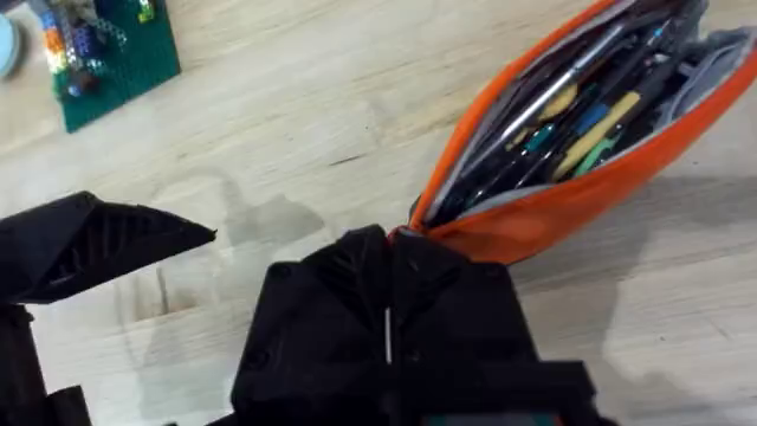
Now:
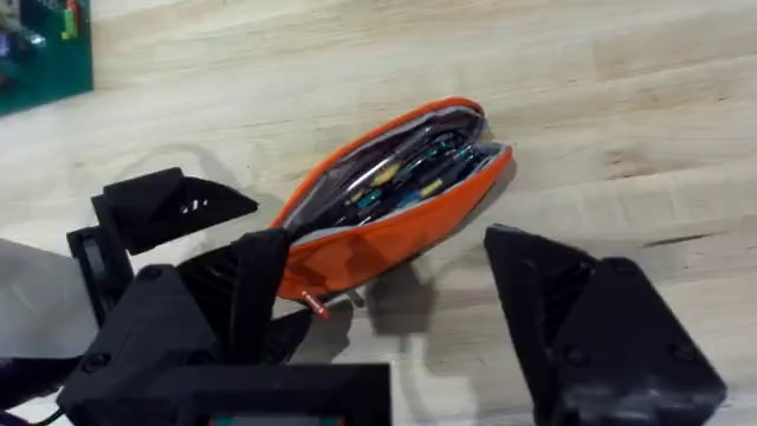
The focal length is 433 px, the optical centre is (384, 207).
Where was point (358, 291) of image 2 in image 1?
[532, 259]
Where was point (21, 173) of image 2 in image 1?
[127, 174]
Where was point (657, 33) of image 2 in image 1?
out of view
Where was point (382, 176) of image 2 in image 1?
[556, 105]
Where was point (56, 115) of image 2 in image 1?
[149, 107]
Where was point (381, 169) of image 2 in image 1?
[554, 95]
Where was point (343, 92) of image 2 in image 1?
[471, 15]
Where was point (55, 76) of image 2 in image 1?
[140, 65]
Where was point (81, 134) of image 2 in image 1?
[177, 122]
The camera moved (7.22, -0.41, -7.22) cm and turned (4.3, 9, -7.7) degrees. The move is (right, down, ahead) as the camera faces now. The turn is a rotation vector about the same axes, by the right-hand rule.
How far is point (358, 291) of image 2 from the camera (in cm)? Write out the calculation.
Match in image 1: (532, 259)
Lens distortion: small
With the camera's turn undone = (532, 259) rotated by (-4.3, -9, 7.7) degrees = (451, 304)
Shift in x = 451 − 358 = 93 px
Pixels from centre = 451 − 384 = 67 px
Depth = (focal length × move right − pixels from centre × move ahead) ÷ shift = (433 × 7.22 − 67 × (-7.22)) ÷ 93 = (3126.26 − (-483.74)) ÷ 93 = 3610 ÷ 93 = 38.8 cm
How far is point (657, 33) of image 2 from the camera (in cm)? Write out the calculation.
Match in image 1: out of view, so can't triangulate
Depth ≈ 39.3 cm
